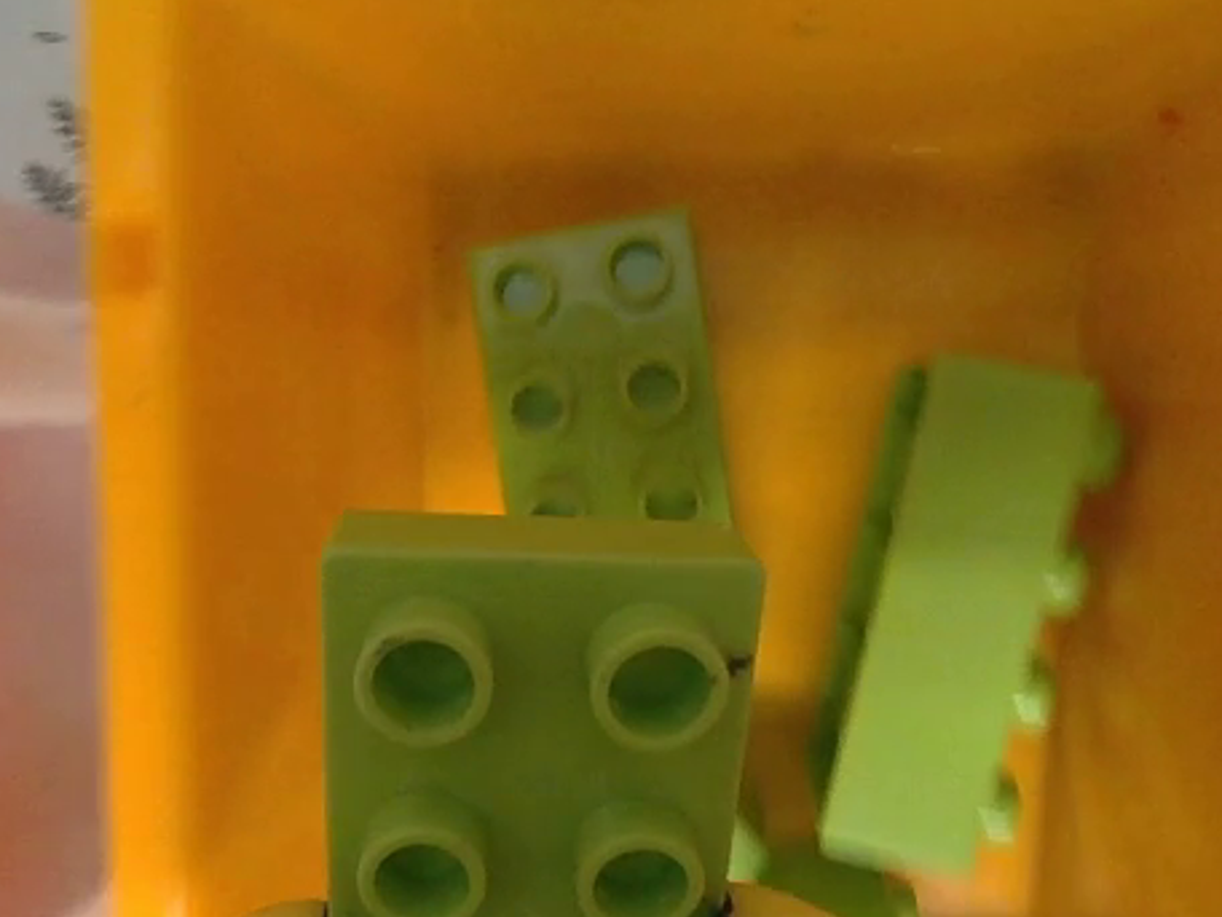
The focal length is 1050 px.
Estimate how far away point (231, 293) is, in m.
0.103
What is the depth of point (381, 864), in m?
0.079
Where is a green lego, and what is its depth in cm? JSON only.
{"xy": [537, 677], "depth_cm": 7.5}
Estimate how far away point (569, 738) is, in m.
0.076
